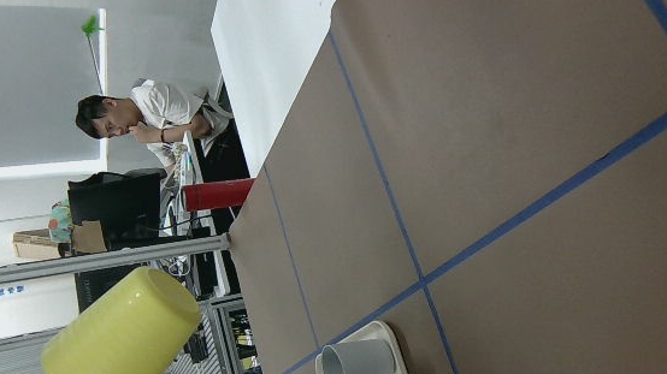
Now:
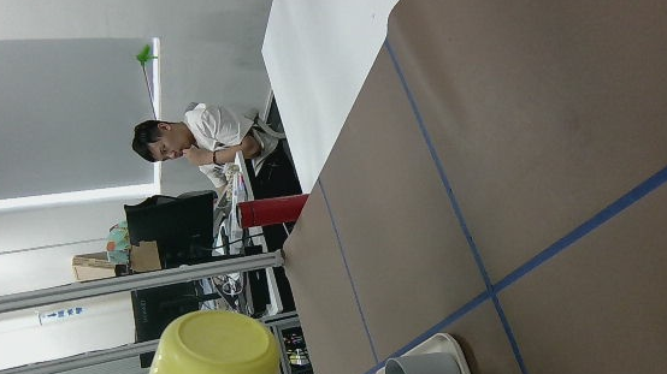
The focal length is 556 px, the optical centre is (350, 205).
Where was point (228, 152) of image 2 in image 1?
[176, 130]
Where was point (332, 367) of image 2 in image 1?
[275, 349]
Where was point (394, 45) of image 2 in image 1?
[337, 37]
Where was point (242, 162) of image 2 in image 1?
[191, 142]
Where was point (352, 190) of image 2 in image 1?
[295, 178]
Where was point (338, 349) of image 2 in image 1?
[281, 333]
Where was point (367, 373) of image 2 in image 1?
[308, 357]
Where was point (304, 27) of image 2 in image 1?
[252, 8]
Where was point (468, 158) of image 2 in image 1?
[404, 153]
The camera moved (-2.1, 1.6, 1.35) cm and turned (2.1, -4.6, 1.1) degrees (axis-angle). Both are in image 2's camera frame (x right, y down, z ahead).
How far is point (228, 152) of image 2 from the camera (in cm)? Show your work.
Same point in image 1: (176, 130)
Lens distortion: small
Corrected for the turn = (176, 130) rotated by (-2.1, 4.6, -1.1) degrees = (223, 155)
Parallax in x = 223 - 228 = -5 px, too small to triangulate
Estimated depth ≈ 260.8 cm
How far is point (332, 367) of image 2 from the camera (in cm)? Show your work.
Same point in image 1: (275, 349)
Lens distortion: small
Corrected for the turn = (275, 349) rotated by (-2.1, 4.6, -1.1) degrees = (323, 371)
Parallax in x = 323 - 332 = -9 px, too small to triangulate
Estimated depth ≈ 123.5 cm
